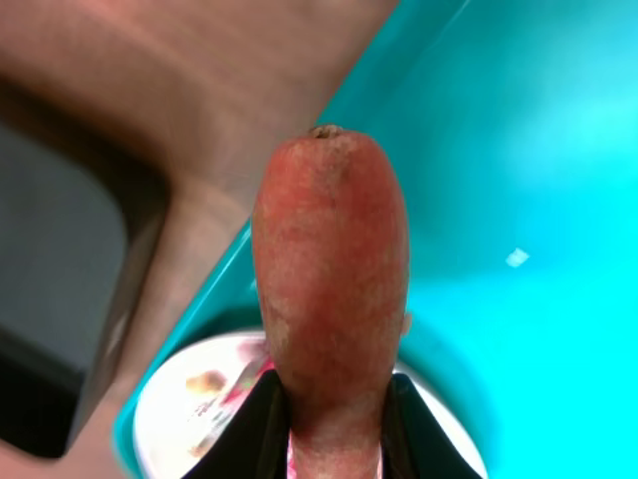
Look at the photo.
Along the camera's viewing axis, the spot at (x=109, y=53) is 18.1 centimeters out.
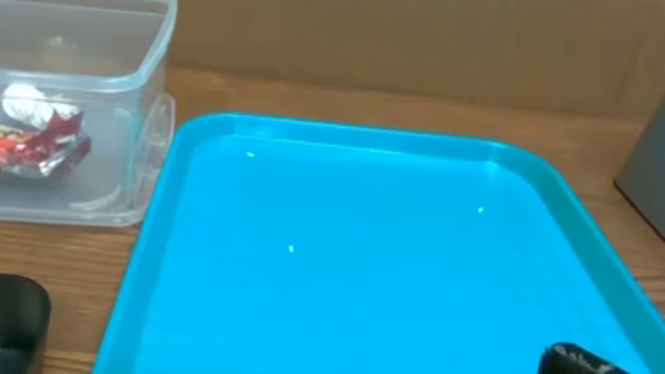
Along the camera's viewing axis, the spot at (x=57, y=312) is 30.4 centimeters out.
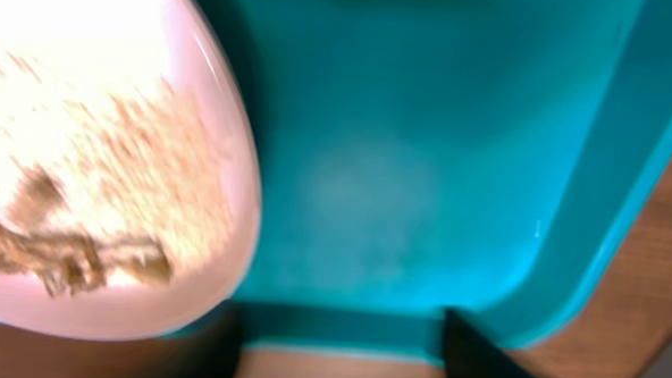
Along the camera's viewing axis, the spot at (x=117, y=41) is 10.8 centimeters out.
